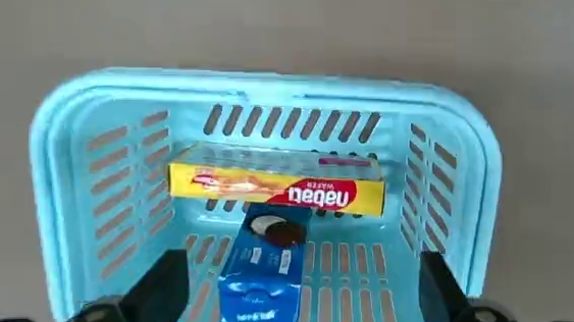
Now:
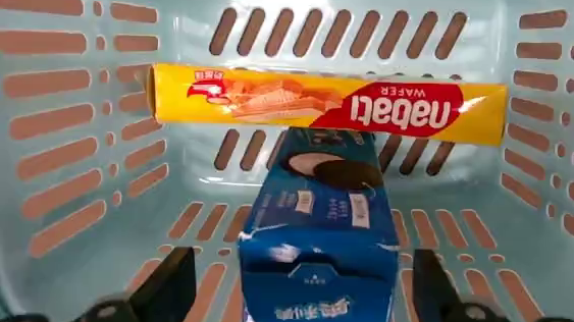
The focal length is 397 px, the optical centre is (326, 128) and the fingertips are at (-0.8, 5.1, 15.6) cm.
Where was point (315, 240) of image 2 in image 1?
[257, 281]
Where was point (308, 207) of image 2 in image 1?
[257, 259]
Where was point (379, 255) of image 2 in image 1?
[290, 289]
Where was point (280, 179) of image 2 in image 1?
[245, 237]
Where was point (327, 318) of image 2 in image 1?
[263, 320]
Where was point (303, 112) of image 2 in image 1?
[260, 195]
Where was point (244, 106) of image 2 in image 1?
[224, 191]
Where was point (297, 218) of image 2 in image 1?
[249, 267]
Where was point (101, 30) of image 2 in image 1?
[136, 138]
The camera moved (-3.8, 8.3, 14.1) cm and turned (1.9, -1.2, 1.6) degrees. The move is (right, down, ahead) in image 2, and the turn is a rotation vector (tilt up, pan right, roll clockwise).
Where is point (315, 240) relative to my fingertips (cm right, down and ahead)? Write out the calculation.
Match in image 1: (257, 281)
Lens distortion: small
Corrected for the turn = (257, 281) rotated by (-1.9, 1.2, -1.6) degrees = (269, 298)
Disparity in y = 298 - 240 = 58 px
Pixels from centre = 298 - 128 = 170 px
Depth = (focal length * move down - pixels from centre * move ahead) / disparity = (397 * 8.3 - 170 * 14.1) / 58 = (3295.1 - 2397) / 58 = 898.1 / 58 = 15.5 cm
Right of the camera = (x - centre x) * depth / focal length = (315 - 326) * 15.5 / 397 = -0.4 cm
Down from the camera = (y - centre y) * depth / focal length = (240 - 128) * 15.5 / 397 = 4.4 cm
Offset = (right, down, depth) - fingertips = (-0.4, 4.4, 15.5) - (-0.8, 5.1, 15.6) = (0.4, -0.7, -0.1) cm
Between the fingers? yes
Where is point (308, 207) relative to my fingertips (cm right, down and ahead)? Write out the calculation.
Match in image 1: (257, 259)
Lens distortion: small
Corrected for the turn = (257, 259) rotated by (-1.9, 1.2, -1.6) degrees = (269, 275)
Disparity in y = 275 - 207 = 68 px
Pixels from centre = 275 - 128 = 147 px
Depth = (focal length * move down - pixels from centre * move ahead) / disparity = (397 * 8.3 - 147 * 14.1) / 68 = (3295.1 - 2072.7) / 68 = 1222.4 / 68 = 18.0 cm
Right of the camera = (x - centre x) * depth / focal length = (308 - 326) * 18.0 / 397 = -0.8 cm
Down from the camera = (y - centre y) * depth / focal length = (207 - 128) * 18.0 / 397 = 3.6 cm
Offset = (right, down, depth) - fingertips = (-0.8, 3.6, 18.0) - (-0.8, 5.1, 15.6) = (0.0, -1.5, 2.4) cm
Between the fingers? no
